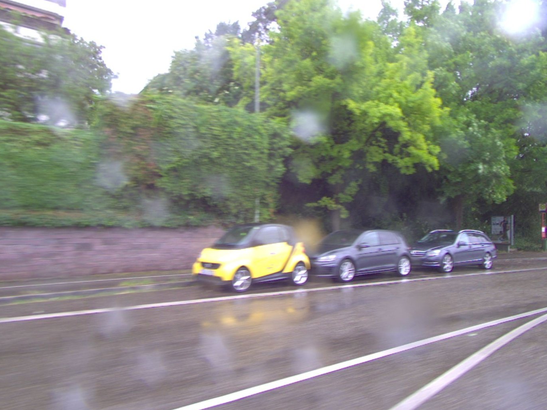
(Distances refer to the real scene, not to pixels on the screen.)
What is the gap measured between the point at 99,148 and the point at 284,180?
14327mm

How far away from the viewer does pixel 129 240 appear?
11109 millimetres

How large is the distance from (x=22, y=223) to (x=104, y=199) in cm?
206

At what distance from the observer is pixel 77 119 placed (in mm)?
11882

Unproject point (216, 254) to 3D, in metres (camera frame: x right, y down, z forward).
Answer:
(-1.29, 1.07, 8.76)

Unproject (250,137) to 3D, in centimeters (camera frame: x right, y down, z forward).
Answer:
(-77, -214, 1307)

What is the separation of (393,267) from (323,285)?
11.3 ft

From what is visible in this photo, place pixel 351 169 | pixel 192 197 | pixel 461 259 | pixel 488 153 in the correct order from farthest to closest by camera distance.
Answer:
1. pixel 351 169
2. pixel 488 153
3. pixel 461 259
4. pixel 192 197

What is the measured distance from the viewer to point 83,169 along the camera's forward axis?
10045 mm

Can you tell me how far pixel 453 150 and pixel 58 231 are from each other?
18.5 metres

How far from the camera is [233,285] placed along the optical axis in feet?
28.8

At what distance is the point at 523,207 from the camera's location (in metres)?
34.6

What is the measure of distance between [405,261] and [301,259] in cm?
406

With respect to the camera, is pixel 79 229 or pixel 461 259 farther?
pixel 461 259

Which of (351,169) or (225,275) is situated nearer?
(225,275)

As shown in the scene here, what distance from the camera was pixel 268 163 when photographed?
1423cm

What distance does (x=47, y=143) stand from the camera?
9.43 metres

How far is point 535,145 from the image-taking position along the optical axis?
2013 centimetres

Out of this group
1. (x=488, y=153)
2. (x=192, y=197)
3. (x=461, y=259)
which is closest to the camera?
(x=192, y=197)

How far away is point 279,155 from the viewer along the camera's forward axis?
1432 centimetres

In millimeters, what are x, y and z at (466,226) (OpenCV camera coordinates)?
(12231, 1316, 26006)

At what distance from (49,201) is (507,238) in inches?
1061

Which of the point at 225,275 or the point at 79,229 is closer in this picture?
the point at 225,275
